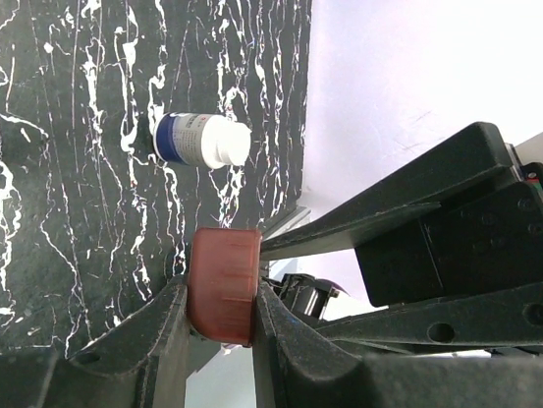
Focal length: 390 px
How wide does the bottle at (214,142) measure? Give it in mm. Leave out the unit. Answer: 47
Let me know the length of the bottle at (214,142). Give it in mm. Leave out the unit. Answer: 96
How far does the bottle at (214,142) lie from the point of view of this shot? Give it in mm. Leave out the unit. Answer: 350
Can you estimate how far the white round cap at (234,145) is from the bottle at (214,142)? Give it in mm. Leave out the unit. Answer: 18
